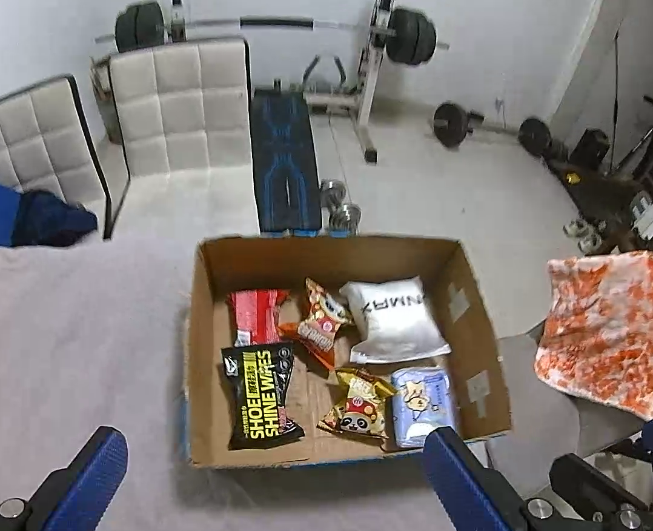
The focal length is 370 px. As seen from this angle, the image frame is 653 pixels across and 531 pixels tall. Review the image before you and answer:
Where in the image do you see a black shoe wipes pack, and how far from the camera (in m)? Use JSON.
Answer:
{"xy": [262, 398], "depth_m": 0.393}

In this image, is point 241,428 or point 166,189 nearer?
point 241,428

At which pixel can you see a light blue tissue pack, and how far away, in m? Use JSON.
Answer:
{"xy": [423, 404], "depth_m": 0.415}

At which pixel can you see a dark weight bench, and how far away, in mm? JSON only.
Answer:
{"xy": [286, 171], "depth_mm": 1566}

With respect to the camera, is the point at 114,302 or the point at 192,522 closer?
the point at 192,522

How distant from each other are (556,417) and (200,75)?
4.287ft

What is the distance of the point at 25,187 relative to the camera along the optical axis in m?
0.85

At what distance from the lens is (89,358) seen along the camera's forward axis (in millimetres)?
411

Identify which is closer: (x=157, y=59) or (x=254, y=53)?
(x=157, y=59)

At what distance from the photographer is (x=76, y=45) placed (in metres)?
1.25

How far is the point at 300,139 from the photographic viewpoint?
167.3 cm

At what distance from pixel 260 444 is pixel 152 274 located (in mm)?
289

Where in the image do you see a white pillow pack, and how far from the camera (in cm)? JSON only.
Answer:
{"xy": [395, 322], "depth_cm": 44.2}

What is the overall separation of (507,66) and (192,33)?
6.362ft

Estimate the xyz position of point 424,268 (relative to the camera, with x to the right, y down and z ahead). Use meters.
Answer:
(0.140, 0.002, 0.517)

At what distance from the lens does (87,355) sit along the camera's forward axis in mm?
412

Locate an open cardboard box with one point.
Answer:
[205,347]

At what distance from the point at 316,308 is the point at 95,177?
0.89m

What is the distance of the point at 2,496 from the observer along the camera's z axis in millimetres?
266

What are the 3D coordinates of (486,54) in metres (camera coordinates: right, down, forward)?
(1.062, -1.379, 1.963)

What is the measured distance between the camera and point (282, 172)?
61.43 inches

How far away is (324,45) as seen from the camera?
1.84 m

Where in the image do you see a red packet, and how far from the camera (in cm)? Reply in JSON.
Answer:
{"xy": [256, 313], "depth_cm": 45.0}
